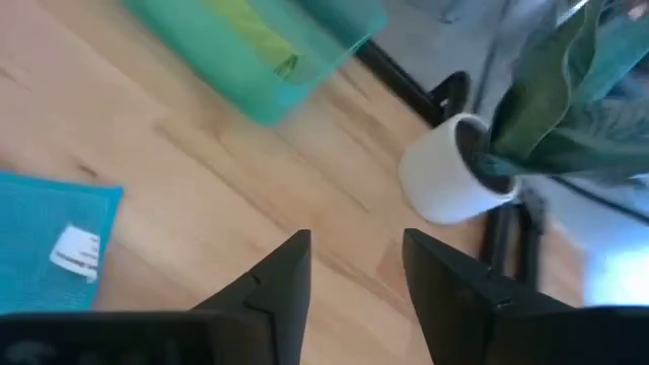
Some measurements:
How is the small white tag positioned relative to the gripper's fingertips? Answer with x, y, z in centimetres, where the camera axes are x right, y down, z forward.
(-15.5, 2.1, 8.0)

